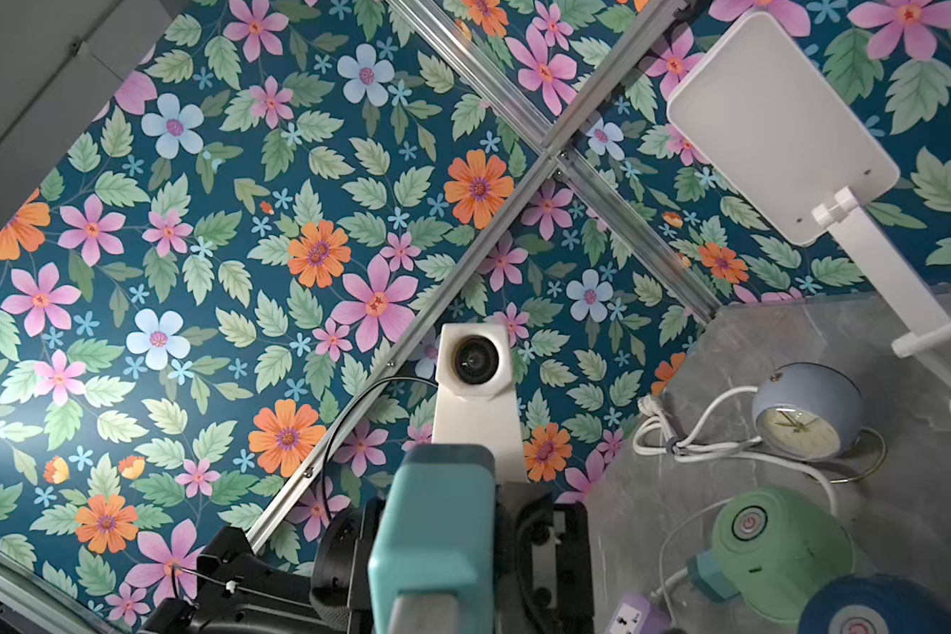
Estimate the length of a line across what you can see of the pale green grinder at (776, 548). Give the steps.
Physical size ≈ 7.9 cm
Edge pixels: (735, 587), (821, 508)
Size in pixels = √((821 - 735)² + (587 - 508)²) = 117 px
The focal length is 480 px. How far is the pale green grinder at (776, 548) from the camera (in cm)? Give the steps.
Depth = focal length · physical size / size in pixels = 480 · 7.9 / 117 = 32.4 cm
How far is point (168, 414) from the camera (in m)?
0.742
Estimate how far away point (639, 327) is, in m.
0.905
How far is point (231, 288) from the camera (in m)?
0.758
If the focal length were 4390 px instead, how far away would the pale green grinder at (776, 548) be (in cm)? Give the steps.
Depth = focal length · physical size / size in pixels = 4390 · 7.9 / 117 = 296.4 cm
